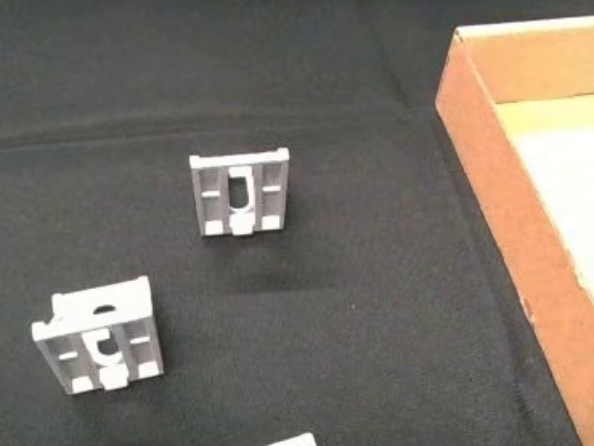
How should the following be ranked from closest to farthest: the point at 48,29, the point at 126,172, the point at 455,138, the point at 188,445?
the point at 188,445, the point at 126,172, the point at 455,138, the point at 48,29

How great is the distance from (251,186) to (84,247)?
0.072 metres

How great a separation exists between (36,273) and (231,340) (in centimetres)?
8.1

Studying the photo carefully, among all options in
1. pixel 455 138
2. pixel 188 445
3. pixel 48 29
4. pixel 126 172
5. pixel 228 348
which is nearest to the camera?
pixel 188 445

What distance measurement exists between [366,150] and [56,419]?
0.564 ft

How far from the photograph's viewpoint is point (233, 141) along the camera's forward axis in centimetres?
28.7

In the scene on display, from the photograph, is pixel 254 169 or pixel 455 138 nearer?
pixel 254 169

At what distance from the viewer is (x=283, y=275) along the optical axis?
242 mm

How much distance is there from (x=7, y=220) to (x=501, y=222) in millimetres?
198

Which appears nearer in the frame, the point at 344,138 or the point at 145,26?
the point at 344,138

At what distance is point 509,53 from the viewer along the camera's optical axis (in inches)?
11.44

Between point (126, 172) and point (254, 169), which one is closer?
point (254, 169)

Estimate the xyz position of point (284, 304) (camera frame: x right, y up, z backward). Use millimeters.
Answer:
(-5, -30, -234)

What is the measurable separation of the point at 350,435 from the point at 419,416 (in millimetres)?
25

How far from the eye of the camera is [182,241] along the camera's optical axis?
0.818ft

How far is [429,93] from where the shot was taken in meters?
0.316

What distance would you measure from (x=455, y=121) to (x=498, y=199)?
0.165 ft

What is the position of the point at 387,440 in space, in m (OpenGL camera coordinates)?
(0.029, -0.071, -0.203)

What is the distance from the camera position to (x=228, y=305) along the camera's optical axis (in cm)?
23.2

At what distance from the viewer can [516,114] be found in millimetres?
308

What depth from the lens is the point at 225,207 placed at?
0.782 ft

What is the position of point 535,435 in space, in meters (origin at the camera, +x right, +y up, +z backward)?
(0.078, -0.070, -0.208)

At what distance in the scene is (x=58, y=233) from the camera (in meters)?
0.248
